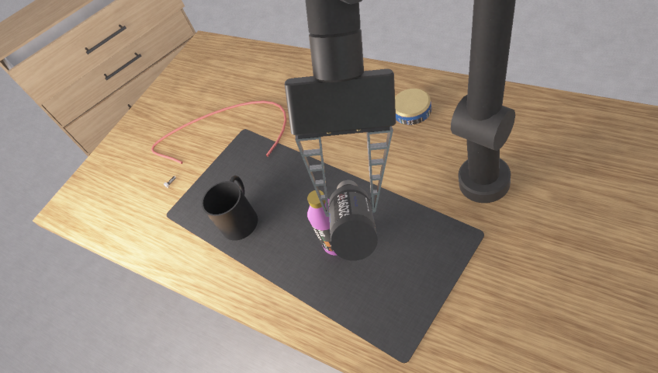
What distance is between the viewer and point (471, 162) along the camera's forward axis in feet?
3.123

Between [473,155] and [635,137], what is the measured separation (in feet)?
1.109

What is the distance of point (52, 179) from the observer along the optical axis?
2.608 m

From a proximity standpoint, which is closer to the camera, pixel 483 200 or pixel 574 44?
pixel 483 200

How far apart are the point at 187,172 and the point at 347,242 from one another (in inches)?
29.14

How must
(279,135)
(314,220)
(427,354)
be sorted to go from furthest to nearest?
(279,135) → (314,220) → (427,354)

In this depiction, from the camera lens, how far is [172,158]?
4.183ft

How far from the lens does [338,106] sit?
1.932 feet

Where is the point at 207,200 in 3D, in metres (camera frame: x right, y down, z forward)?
(-0.245, 0.027, 1.066)

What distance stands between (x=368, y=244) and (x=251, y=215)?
512 mm

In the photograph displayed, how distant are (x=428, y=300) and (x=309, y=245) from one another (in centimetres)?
25.7

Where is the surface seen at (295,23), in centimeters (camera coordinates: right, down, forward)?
(-18.3, -87.9, 285.8)

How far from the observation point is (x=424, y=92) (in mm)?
1159

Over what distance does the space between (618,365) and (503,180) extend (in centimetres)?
35.3

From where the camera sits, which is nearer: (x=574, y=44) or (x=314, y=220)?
(x=314, y=220)

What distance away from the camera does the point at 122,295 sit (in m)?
2.090

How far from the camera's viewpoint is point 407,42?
2.545 m

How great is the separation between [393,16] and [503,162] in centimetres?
187.1

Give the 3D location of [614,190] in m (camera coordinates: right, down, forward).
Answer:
(0.513, 0.008, 0.951)

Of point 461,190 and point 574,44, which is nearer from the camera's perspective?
point 461,190

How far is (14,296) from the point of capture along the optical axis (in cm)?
222.8

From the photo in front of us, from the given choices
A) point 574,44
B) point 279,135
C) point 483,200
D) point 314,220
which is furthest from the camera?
point 574,44

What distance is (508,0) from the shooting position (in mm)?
709
